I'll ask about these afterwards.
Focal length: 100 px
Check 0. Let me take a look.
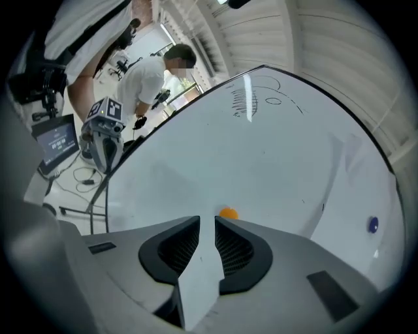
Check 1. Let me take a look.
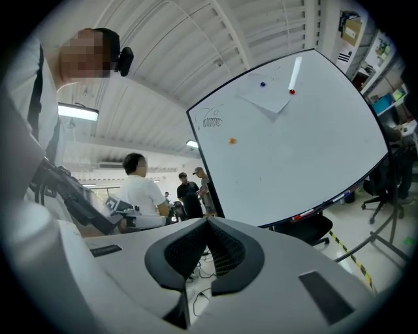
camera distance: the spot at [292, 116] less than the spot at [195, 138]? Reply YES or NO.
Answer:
YES.
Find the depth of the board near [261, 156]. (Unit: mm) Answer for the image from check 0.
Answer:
171
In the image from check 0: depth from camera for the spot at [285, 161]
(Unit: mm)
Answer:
151
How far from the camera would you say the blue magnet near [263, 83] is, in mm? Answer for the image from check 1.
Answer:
488
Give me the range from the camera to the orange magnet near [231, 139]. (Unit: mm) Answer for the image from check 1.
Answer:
583
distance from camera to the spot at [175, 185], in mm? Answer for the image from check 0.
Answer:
221
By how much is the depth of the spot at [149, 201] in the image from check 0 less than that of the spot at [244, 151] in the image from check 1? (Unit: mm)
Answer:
310
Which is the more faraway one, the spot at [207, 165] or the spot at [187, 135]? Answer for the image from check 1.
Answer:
spot at [187, 135]
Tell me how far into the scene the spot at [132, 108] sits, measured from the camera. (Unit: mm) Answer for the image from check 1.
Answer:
1509
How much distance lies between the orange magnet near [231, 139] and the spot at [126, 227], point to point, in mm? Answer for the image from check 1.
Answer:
612
